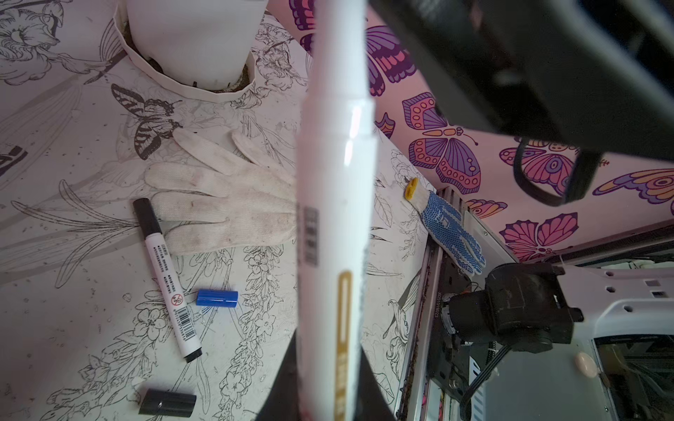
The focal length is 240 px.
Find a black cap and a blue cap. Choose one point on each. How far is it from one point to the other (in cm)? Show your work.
Black cap: pixel (146, 216), depth ≈ 21.0 cm
Blue cap: pixel (209, 297), depth ≈ 21.1 cm
Difference in the image plane ≈ 8.7 cm
Depth difference = 21.1 - 21.0 = 0.1 cm
Distance = √(difference in the image plane² + depth difference²) = √(8.7² + 0.1²) = 8.7 cm
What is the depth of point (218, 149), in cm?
28.2
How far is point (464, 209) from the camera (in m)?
0.570
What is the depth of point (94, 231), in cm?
19.5
